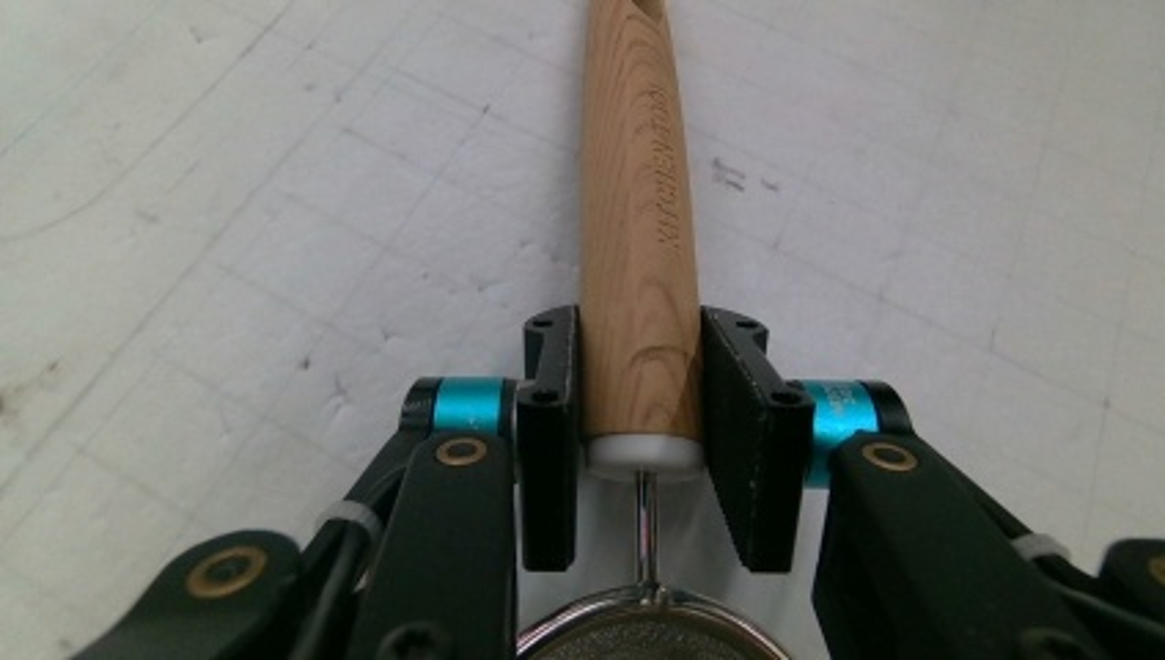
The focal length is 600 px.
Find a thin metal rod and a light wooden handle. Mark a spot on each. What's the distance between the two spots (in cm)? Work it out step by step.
Thin metal rod: pixel (644, 477), depth ≈ 8.1 cm
Light wooden handle: pixel (641, 298), depth ≈ 8.6 cm
Difference in the image plane ≈ 2.4 cm
Depth difference = 8.6 - 8.1 = 0.5 cm
Straight-line distance = √(difference in the image plane² + depth difference²) = √(2.4² + 0.5²) = 2.5 cm
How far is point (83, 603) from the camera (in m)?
0.095
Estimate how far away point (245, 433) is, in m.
0.106
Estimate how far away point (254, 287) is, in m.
0.115
